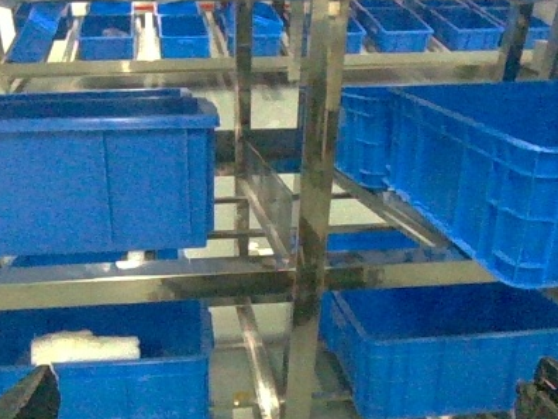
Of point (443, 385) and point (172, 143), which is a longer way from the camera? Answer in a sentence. In terms of distance to the camera, between point (443, 385) and point (172, 143) the larger belongs to point (443, 385).
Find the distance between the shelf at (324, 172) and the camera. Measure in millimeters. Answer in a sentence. Seen from the camera, the shelf at (324, 172) lies at a depth of 650 mm.
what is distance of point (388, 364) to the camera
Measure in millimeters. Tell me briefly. Along the camera's viewing axis, point (388, 364) is 988 mm out.
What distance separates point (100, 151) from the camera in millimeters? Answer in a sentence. Judging by eye, point (100, 151) is 669 mm from the camera.
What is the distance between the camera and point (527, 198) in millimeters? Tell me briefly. The depth of point (527, 198) is 615 mm.
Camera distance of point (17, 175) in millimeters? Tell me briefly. The camera sees point (17, 175) at a depth of 663 mm.
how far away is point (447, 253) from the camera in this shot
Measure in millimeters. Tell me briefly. Point (447, 253) has a depth from the camera of 762 mm.
